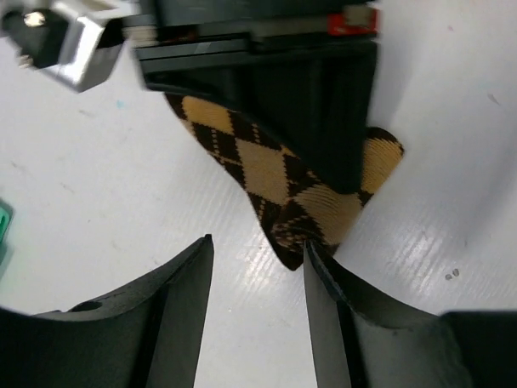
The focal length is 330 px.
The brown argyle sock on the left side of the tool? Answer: No
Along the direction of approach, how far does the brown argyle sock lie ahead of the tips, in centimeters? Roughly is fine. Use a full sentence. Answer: Measured along the approach axis, the fingertips are short of the brown argyle sock by 4cm.
